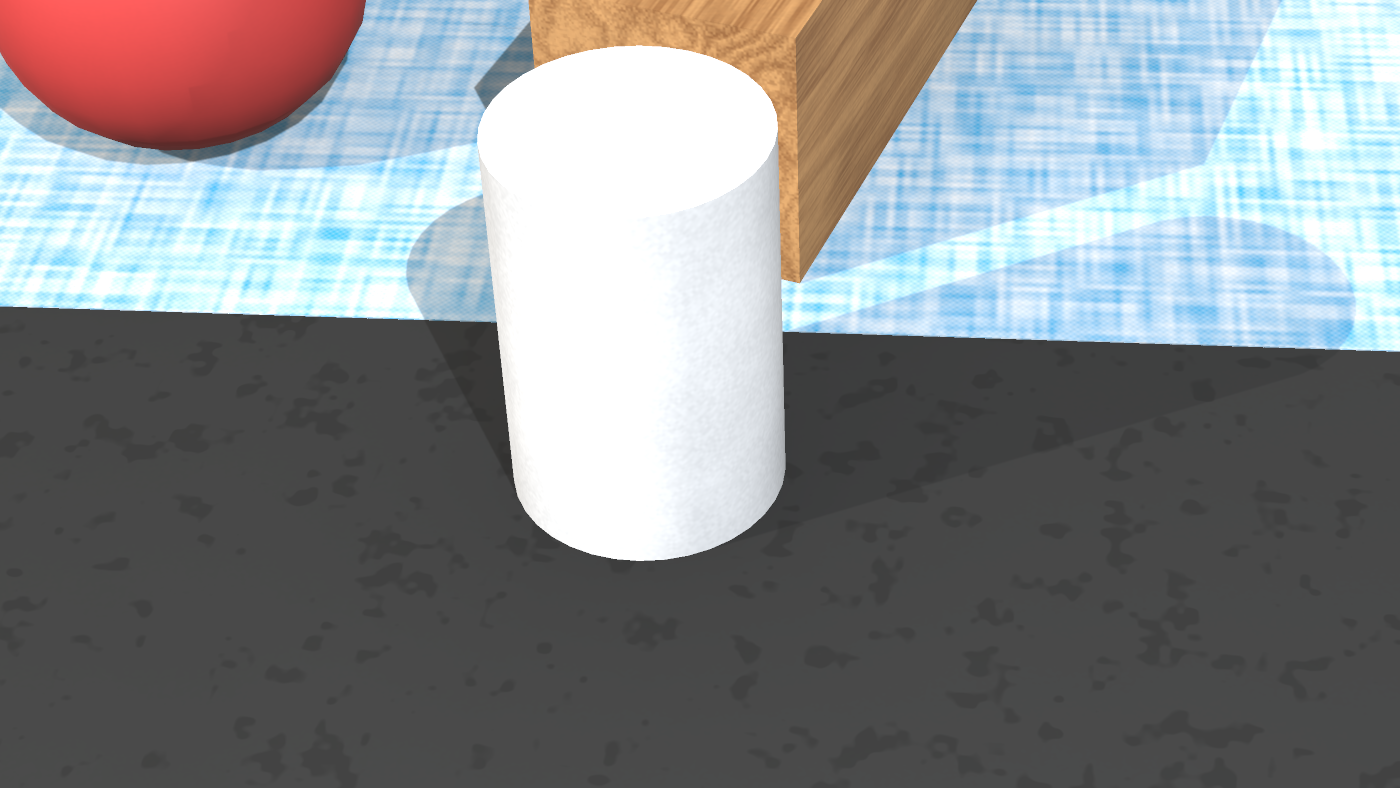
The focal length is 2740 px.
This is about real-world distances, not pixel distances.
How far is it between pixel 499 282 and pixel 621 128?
2.6 centimetres

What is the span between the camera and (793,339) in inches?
16.09

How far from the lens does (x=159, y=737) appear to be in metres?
0.352

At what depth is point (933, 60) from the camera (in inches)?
18.10

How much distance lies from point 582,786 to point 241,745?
0.045 m

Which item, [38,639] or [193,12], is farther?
[193,12]

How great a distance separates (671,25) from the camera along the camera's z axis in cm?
39.7

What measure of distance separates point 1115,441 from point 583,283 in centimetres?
8.9

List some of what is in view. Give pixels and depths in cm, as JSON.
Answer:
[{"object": "cylinder", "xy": [638, 297], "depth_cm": 34.4}]

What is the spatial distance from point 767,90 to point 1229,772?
121 millimetres

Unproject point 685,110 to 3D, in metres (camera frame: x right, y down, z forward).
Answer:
(-0.002, -0.036, 0.353)

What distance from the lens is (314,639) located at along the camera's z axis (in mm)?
364

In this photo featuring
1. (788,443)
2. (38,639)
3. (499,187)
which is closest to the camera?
(499,187)

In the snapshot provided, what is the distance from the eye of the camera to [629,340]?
348 mm

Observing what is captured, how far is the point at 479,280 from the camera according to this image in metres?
0.422

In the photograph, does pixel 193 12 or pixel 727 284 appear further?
pixel 193 12

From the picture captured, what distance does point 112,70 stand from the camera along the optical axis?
0.419m

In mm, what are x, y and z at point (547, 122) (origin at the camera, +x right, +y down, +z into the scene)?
(-20, -35, 352)
